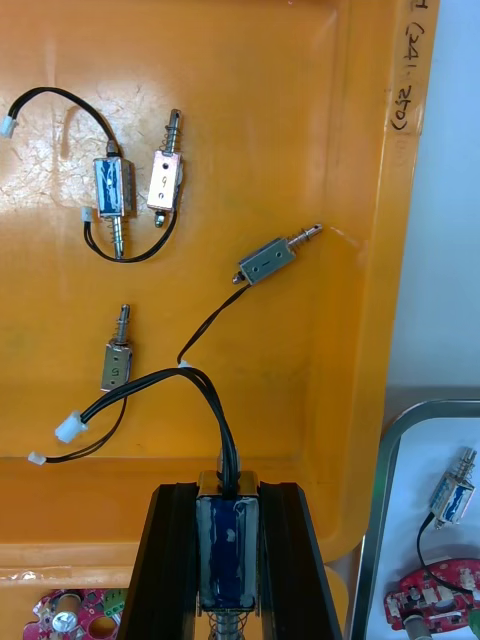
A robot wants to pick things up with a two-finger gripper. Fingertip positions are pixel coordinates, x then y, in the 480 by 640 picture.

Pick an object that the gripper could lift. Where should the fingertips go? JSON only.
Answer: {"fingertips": [[75, 178], [199, 196]]}

